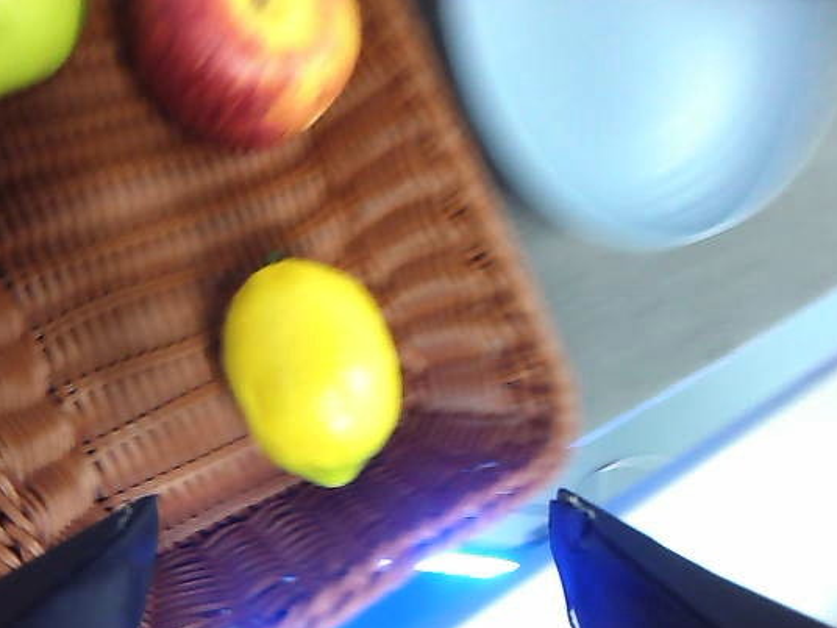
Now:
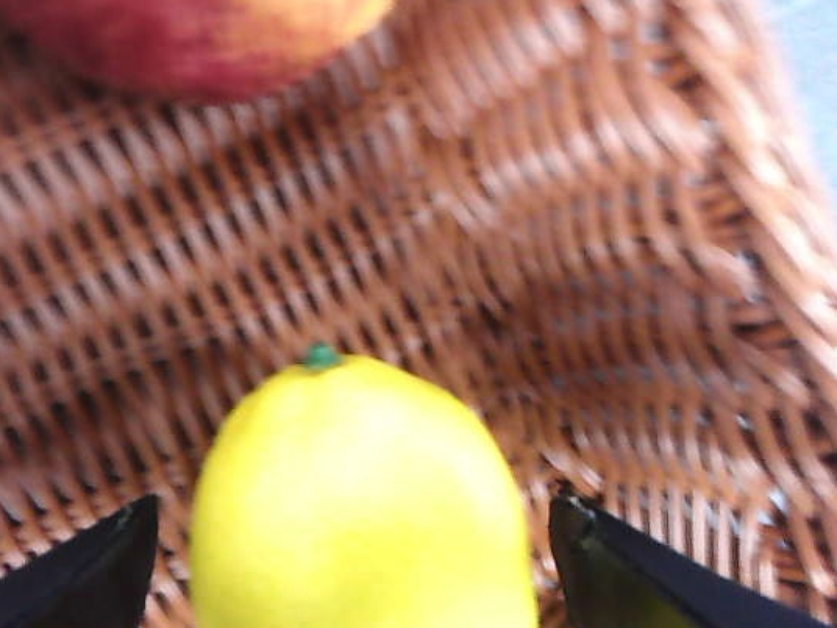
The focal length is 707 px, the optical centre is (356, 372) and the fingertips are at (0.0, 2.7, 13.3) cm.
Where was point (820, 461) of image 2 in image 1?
[509, 318]
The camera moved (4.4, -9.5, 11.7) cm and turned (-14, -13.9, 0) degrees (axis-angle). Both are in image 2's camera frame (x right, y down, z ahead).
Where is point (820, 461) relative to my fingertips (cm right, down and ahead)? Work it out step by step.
In image 1: (509, 318)
Lens distortion: small
Corrected for the turn = (509, 318) rotated by (14, 13.9, 0) degrees = (718, 123)
Shift in y = 123 - 461 = -338 px
Pixels from centre = 123 - 372 = -249 px
Depth = (focal length * move down - pixels from centre * move ahead) / shift = (707 * (-9.5) - (-249) * 11.7) / (-338) = (-6716.5 - (-2913.3)) / (-338) = -3803.2 / (-338) = 11.3 cm
Right of the camera = (x - centre x) * depth / focal length = (820 - 356) * 11.3 / 707 = 7.4 cm
Down from the camera = (y - centre y) * depth / focal length = (461 - 372) * 11.3 / 707 = 1.4 cm
From the fingertips = (right, down, depth) - fingertips = (7.4, 1.4, 11.3) - (0.0, 2.7, 13.3) = (7.4, -1.3, -2.0) cm
Would the fingertips close on that exact spot? no
